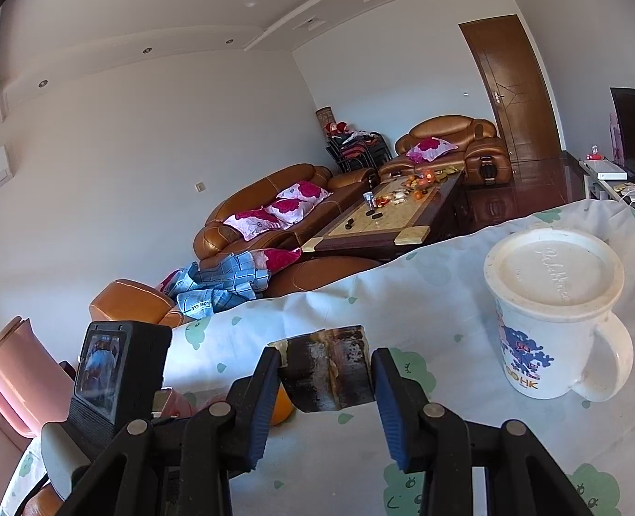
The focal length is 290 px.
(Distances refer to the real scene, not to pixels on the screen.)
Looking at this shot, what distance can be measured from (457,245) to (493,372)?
0.13 meters

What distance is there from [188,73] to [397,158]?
109.68 inches

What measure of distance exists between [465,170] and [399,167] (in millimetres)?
809

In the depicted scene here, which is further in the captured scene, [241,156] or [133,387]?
[241,156]

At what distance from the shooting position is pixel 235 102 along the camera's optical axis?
10.221 ft

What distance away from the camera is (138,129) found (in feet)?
7.27

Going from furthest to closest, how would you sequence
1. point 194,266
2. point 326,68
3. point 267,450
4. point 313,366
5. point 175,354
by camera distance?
point 326,68 → point 194,266 → point 175,354 → point 267,450 → point 313,366

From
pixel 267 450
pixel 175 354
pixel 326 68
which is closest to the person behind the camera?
pixel 267 450

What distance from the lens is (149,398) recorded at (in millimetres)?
112

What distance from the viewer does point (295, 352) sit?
10.8 centimetres

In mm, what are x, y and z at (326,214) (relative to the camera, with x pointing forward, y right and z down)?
(2639, 85, -411)

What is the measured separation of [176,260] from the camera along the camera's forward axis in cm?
249.8

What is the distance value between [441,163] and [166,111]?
2.97 m

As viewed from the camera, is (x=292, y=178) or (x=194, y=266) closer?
(x=194, y=266)

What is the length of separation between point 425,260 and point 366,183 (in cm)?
316.1

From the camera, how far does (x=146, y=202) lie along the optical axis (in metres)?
2.30

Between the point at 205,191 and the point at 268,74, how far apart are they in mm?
2194

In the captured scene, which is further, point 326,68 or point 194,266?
point 326,68

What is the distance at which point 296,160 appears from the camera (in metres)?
3.79

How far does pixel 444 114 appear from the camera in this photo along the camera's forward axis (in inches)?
130.29

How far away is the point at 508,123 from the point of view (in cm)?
291.3

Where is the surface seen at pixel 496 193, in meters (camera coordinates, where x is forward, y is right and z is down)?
(2.484, 1.851, -0.708)

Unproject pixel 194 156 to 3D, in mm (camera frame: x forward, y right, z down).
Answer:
(2703, -1312, -1100)
